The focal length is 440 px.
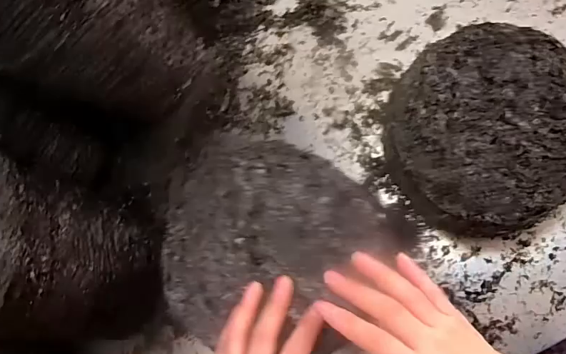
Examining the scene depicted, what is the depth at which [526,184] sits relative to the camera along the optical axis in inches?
13.42

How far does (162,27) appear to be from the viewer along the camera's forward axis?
0.537 meters

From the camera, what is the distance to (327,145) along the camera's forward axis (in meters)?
0.516

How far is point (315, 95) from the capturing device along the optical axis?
53.8 centimetres

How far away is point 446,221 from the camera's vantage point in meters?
0.380

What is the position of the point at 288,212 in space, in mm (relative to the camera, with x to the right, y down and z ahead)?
(4, 29, 365)

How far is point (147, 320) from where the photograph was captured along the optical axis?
56.3 centimetres

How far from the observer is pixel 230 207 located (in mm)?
387

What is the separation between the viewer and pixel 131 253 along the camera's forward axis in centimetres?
53.2

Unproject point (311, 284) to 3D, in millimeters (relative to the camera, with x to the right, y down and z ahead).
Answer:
(20, 89, 354)

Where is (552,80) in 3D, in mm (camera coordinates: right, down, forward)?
(246, -85, 341)

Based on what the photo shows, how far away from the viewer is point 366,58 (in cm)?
52.3
